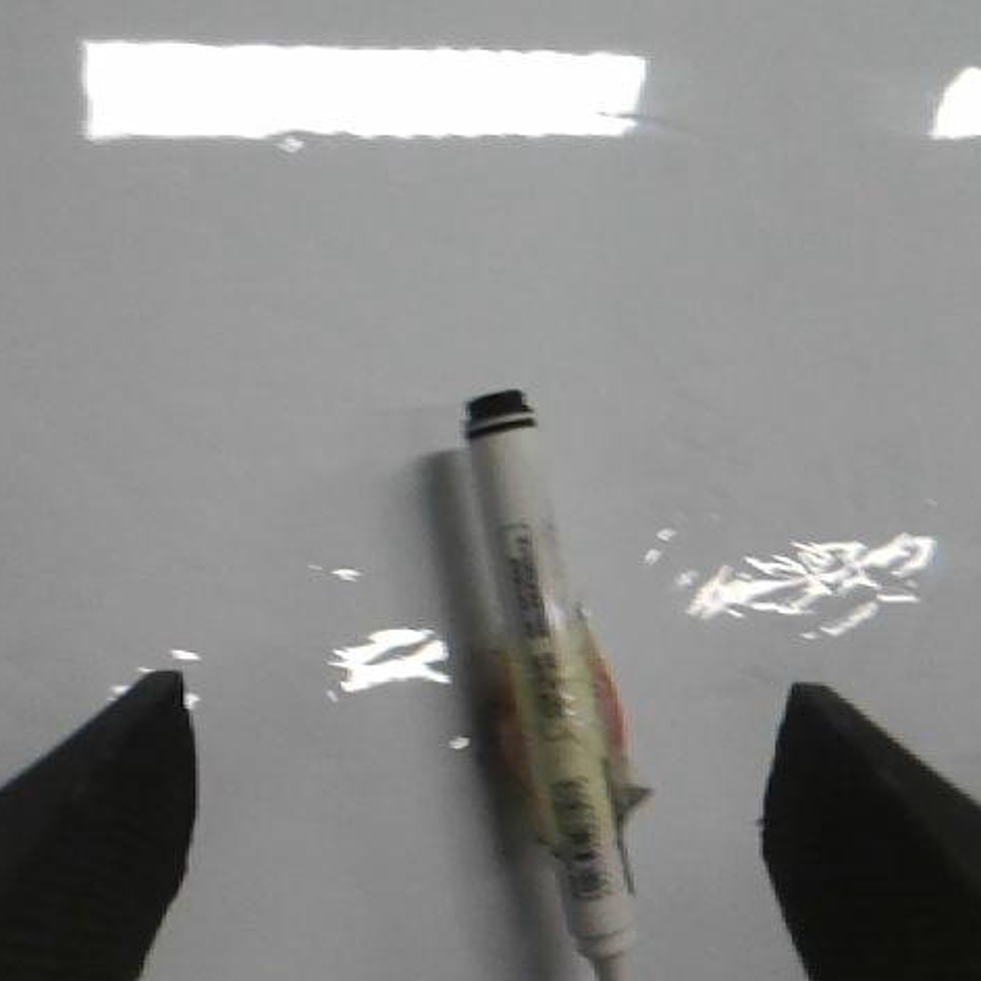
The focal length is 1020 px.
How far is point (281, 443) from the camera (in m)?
0.211
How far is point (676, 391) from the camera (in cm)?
25.1
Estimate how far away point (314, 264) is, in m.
0.220
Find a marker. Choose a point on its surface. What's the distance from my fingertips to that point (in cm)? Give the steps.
Where the fingertips would meet: at (485, 748), depth: about 11.6 cm
Marker: at (582, 794), depth: about 19.9 cm
Ahead = object depth - fingertip depth = 19.9 - 11.6 = 8.3 cm
Right of the fingertips: about 1.9 cm
Down from the fingertips: about 3.2 cm
Distance = sqrt(ahead^2 + right^2 + down^2) = sqrt(8.3^2 + 1.9^2 + 3.2^2) = 9.1 cm
